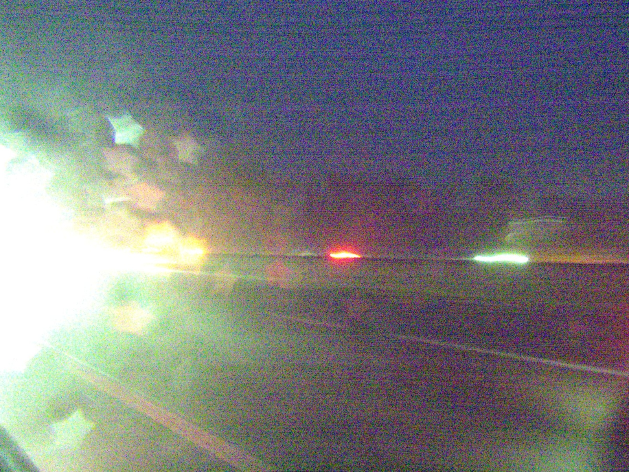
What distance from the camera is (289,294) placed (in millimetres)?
10990

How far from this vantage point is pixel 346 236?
72.6 meters

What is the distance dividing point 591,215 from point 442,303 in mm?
13938

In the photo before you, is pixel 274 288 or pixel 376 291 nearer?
pixel 376 291

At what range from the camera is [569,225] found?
19948mm

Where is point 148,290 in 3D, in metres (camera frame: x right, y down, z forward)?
(-5.21, 1.66, 12.17)

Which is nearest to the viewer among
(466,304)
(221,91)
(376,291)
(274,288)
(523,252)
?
(221,91)

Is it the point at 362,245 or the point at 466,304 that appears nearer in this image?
the point at 466,304

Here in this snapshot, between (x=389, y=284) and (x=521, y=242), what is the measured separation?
8.37 m

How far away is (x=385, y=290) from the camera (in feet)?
36.8

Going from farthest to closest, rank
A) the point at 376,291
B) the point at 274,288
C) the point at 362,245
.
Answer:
the point at 362,245 → the point at 274,288 → the point at 376,291

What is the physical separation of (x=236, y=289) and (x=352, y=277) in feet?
11.8

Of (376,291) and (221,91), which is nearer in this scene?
(221,91)

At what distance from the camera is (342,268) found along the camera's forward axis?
12538mm

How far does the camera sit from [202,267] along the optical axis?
17.6 m

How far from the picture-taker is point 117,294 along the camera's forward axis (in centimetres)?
1133

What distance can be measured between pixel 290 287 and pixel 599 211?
16113 mm

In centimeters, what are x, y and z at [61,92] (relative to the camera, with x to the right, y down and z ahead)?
(-72, -40, 109)

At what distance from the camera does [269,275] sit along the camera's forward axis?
570 inches

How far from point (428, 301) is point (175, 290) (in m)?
7.41

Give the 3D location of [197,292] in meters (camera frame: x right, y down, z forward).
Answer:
(-3.46, 1.63, 11.47)

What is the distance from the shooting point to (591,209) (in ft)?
63.0

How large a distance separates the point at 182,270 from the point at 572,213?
1925cm
